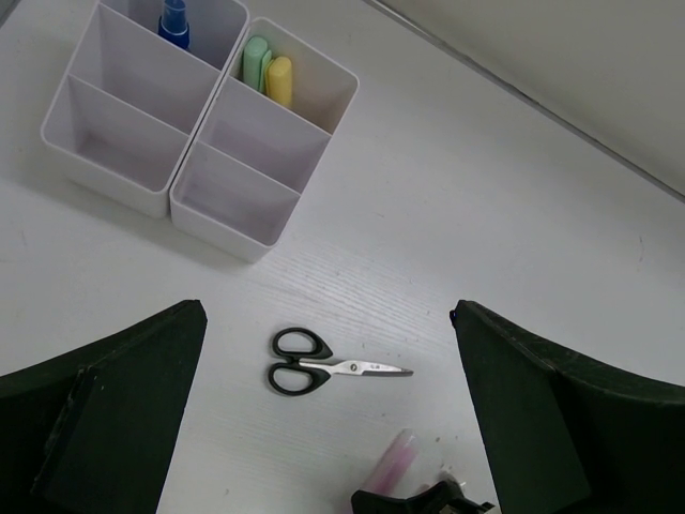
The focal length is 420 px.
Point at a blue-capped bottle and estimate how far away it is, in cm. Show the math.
Pixel: (174, 29)
Endpoints: (158, 25), (188, 25)
Size in pixels = 188 - 158 = 30 px
Real size ~ 2.3 cm
Depth = focal length * real size / size in pixels = 420 * 2.3 / 30 = 32.2 cm
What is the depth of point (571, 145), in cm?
64.1
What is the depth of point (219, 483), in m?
0.359
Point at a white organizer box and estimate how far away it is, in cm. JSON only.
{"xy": [115, 106], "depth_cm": 31.4}
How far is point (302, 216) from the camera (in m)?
0.442
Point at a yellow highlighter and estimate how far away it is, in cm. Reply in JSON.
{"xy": [279, 72], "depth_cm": 33.7}
